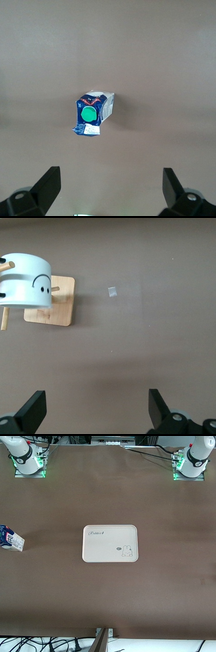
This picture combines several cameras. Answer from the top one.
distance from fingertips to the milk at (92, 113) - 22.4 cm.
